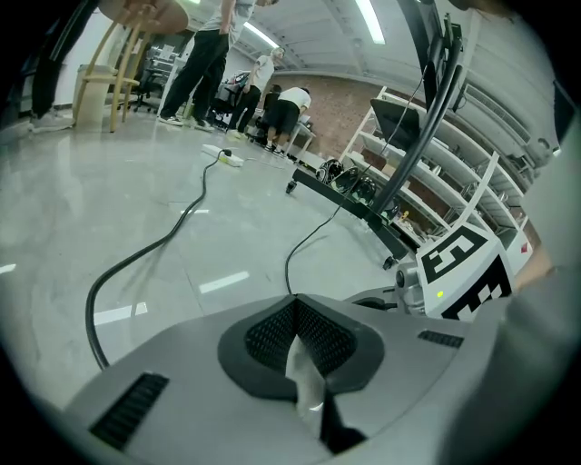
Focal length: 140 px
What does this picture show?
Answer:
A wide-angle view from a gripper of an indoor workspace with a shiny pale floor, several people standing in the background, cables on the floor and white shelving on the right.
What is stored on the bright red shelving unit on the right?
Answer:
The shelving is white, not red.
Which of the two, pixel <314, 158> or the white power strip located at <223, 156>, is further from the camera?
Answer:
Pixel <314, 158>
